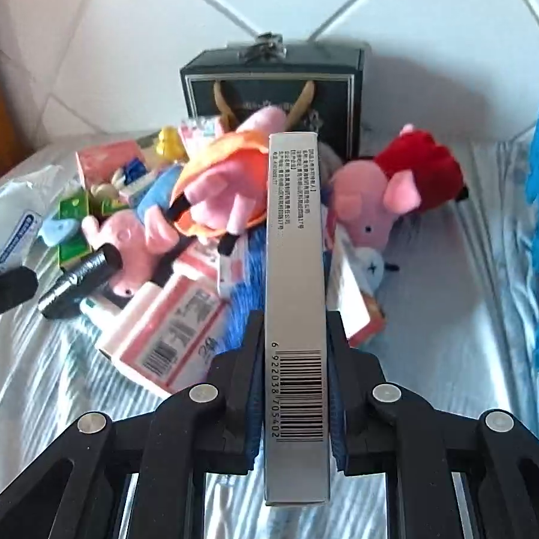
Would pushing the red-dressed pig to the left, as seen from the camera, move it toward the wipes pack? yes
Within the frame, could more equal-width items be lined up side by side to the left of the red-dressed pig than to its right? yes
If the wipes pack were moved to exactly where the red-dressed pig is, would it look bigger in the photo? no
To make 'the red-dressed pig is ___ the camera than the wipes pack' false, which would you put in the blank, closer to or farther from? closer to
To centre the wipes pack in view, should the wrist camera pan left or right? left
